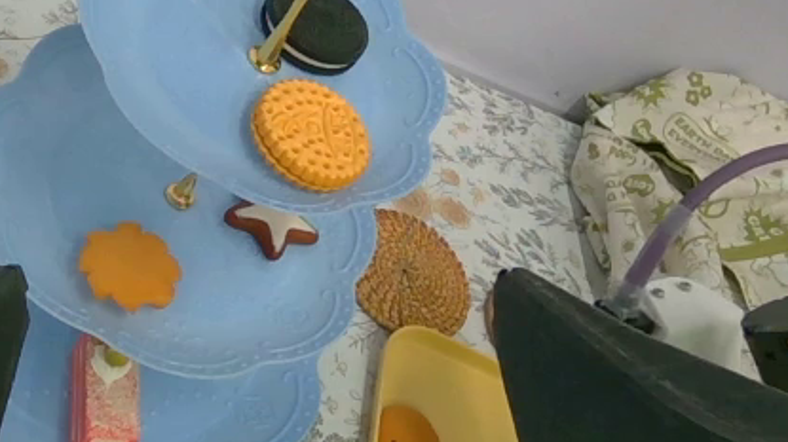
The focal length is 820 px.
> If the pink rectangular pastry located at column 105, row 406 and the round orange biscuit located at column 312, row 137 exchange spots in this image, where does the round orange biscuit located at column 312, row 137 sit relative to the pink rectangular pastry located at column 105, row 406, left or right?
left
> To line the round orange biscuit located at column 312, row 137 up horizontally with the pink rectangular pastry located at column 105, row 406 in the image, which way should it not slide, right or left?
right
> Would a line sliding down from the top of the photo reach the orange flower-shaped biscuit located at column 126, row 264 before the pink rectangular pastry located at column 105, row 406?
yes
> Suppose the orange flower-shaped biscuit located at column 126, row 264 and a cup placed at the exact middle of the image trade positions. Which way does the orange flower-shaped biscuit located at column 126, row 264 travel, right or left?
right
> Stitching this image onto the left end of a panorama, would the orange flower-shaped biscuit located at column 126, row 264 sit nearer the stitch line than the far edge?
no
